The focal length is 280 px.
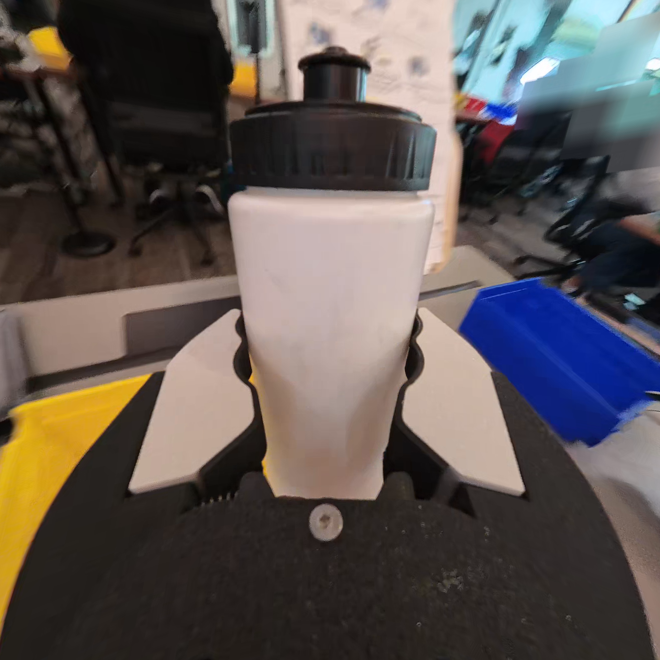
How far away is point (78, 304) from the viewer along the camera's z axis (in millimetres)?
459

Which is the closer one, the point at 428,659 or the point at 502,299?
the point at 428,659

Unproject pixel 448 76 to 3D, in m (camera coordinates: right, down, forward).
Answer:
(0.184, -0.395, 0.430)

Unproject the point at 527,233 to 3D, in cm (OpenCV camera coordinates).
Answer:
(208.6, -101.5, 292.4)

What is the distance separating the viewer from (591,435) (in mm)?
416

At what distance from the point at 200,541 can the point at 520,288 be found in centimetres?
72.7

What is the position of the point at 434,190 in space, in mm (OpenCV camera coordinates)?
(177, -236, 469)

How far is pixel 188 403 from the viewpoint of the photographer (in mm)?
77

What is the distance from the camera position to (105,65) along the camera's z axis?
106.1cm

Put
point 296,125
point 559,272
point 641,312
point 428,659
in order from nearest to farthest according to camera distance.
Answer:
point 428,659
point 296,125
point 641,312
point 559,272

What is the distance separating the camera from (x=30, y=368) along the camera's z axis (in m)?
0.374

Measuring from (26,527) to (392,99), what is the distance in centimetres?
61.1

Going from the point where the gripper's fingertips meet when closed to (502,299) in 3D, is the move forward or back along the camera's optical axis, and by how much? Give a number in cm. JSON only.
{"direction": "forward", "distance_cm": 45.9}

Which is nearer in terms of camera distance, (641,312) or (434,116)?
(434,116)

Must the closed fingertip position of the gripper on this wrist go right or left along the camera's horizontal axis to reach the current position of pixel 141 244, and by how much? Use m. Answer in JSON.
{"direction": "left", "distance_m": 1.109}

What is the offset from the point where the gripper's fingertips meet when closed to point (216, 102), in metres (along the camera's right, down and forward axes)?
(-0.511, -1.010, 1.101)

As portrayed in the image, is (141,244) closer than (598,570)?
No

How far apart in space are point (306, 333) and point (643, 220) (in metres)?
2.091

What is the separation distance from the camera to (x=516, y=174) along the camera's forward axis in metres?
2.680

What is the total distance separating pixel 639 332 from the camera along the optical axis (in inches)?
51.73

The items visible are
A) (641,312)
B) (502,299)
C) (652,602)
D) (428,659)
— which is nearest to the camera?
(428,659)

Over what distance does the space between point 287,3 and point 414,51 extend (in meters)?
0.192

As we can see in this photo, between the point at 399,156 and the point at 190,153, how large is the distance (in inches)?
65.89

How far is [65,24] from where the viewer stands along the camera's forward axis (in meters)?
0.994

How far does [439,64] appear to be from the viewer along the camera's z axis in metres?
0.417

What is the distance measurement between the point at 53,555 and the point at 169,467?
0.067 ft

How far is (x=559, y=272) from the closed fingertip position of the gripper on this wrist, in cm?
272.5
